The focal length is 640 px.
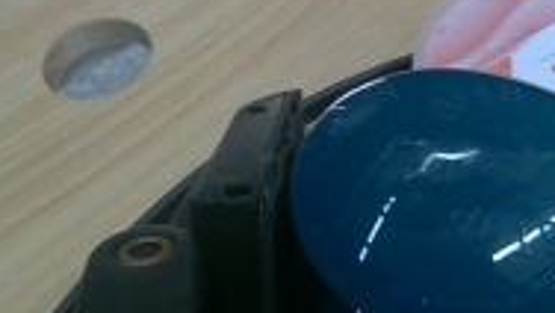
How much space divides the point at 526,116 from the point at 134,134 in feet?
0.733

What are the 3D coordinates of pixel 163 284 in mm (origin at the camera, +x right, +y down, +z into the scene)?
(-11, 13, 70)

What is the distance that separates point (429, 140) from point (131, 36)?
0.864 ft

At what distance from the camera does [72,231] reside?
0.260 m

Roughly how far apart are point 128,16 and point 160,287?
272 mm

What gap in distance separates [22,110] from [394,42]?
0.168 meters

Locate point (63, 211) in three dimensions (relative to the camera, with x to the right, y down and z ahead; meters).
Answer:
(-0.082, 0.021, 0.266)

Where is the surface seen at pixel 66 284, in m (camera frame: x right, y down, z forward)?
(-0.075, 0.046, 0.248)

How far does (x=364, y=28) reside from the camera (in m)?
0.301

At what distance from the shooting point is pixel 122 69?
0.309 metres

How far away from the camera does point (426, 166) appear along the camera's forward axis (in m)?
0.076

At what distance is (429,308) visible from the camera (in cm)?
7.0

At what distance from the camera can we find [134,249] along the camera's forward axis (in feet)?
0.254

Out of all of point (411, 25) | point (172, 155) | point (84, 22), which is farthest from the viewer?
point (84, 22)

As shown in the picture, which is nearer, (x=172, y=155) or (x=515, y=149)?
(x=515, y=149)

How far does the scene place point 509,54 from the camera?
191 mm

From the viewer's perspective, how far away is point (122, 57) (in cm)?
31.4

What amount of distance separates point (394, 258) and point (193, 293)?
22 mm

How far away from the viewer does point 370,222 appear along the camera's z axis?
7.5cm

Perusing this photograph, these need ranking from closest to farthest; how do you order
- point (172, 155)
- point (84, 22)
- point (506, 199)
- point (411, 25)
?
point (506, 199) < point (172, 155) < point (411, 25) < point (84, 22)

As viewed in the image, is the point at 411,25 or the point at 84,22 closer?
the point at 411,25

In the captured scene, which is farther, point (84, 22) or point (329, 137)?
point (84, 22)
